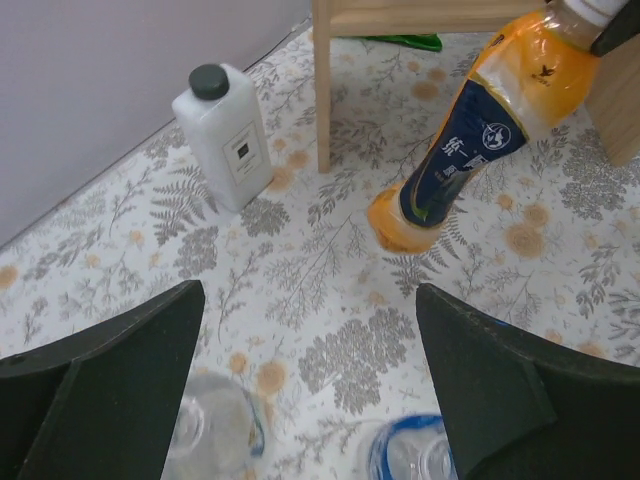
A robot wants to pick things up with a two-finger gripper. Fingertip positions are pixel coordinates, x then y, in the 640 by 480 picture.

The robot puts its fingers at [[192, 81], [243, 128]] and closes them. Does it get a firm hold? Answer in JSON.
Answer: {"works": true}

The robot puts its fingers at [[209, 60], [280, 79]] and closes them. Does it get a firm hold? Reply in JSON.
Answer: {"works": false, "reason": "misses"}

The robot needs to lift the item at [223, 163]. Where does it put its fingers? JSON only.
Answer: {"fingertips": [[170, 114], [261, 91]]}

